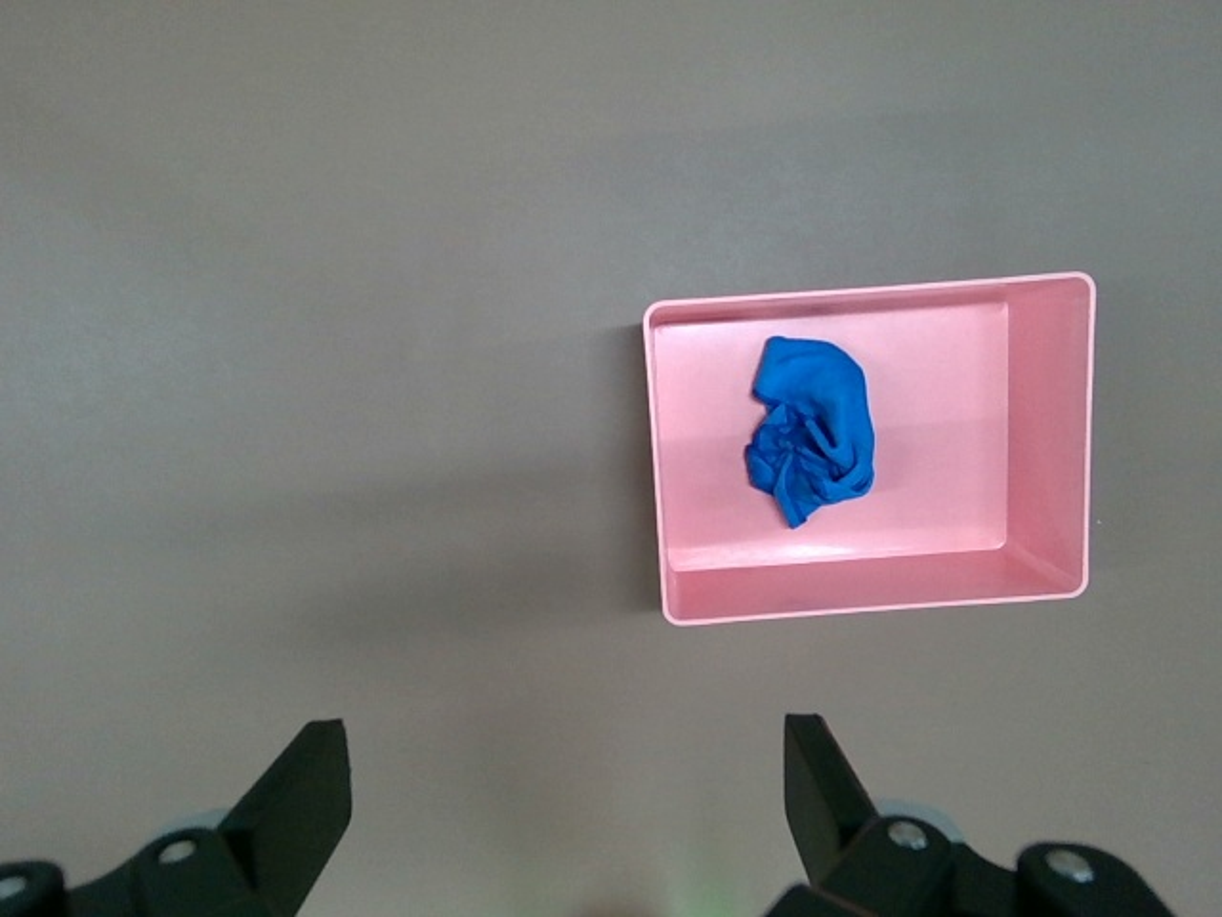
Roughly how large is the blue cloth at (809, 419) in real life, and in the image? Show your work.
True size ~ 14.3 cm
Edge pixels: (809, 341), (809, 514)
Size in pixels = 514 - 341 = 173 px
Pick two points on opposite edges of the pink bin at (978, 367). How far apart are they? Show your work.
True size ~ 32.9 cm
Edge pixels: (653, 464), (1089, 434)
Size in pixels = sqrt((1089 - 653)**2 + (464 - 434)**2) = 437 px
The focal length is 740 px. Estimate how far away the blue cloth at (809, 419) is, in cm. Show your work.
Distance from the camera = focal length * true size / size in pixels = 740 * 14.3 / 173 = 61.2 cm
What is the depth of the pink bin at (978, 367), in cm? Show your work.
Distance from the camera = focal length * true size / size in pixels = 740 * 32.9 / 437 = 55.7 cm
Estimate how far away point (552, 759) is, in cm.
68.1
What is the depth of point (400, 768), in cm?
68.5
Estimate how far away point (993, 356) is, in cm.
61.4
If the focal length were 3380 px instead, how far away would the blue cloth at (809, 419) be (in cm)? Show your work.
Distance from the camera = focal length * true size / size in pixels = 3380 * 14.3 / 173 = 279.4 cm
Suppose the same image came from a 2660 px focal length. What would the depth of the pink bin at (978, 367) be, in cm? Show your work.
Distance from the camera = focal length * true size / size in pixels = 2660 * 32.9 / 437 = 200.3 cm
